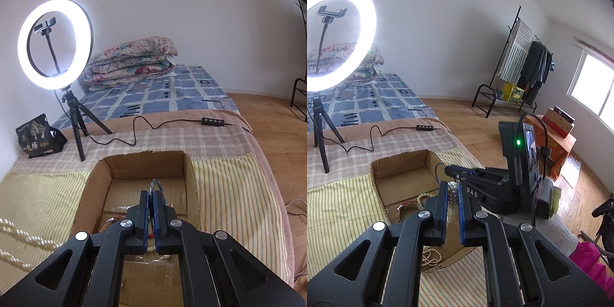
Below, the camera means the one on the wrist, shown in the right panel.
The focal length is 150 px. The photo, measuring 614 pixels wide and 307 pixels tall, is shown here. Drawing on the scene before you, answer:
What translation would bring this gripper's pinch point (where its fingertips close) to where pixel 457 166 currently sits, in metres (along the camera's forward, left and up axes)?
(0.123, -0.004, 0.008)

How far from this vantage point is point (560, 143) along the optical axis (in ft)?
4.194

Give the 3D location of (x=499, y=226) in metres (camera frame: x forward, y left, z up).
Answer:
(0.066, -0.021, -0.037)

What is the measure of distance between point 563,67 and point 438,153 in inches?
127.23

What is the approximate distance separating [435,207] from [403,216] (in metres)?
0.240

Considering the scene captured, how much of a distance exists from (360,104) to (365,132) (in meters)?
0.307

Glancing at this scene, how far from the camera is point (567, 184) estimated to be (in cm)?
125.6

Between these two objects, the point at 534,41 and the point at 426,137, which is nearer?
the point at 426,137

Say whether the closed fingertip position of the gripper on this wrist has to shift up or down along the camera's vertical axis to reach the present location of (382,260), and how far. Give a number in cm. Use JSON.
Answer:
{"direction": "down", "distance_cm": 1.7}

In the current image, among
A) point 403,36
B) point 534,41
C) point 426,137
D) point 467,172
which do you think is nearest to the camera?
point 467,172

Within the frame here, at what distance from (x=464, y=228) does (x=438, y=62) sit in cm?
182.9

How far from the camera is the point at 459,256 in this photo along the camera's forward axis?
0.206 meters

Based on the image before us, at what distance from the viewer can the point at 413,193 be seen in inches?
12.84

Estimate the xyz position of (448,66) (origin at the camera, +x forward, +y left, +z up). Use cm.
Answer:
(160.2, 13.7, 109.0)

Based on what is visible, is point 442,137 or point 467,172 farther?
point 442,137

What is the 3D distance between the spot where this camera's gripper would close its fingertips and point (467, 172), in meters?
0.098

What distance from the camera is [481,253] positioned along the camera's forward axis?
264 mm

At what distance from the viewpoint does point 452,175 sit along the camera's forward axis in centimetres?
24.3

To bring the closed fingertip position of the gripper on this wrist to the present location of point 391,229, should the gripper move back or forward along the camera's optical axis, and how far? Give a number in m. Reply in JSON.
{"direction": "back", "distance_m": 0.067}

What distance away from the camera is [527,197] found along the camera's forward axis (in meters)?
0.136

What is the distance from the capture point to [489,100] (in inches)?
90.68

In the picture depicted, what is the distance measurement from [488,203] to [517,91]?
223.1 cm

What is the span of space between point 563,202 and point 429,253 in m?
1.299

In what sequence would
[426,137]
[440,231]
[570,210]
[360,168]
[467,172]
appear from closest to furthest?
[440,231]
[467,172]
[360,168]
[426,137]
[570,210]

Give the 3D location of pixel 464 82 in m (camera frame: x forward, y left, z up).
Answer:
(1.896, -0.066, 1.013)

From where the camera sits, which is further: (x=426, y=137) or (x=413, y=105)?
(x=413, y=105)

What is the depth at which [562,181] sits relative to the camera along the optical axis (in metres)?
1.275
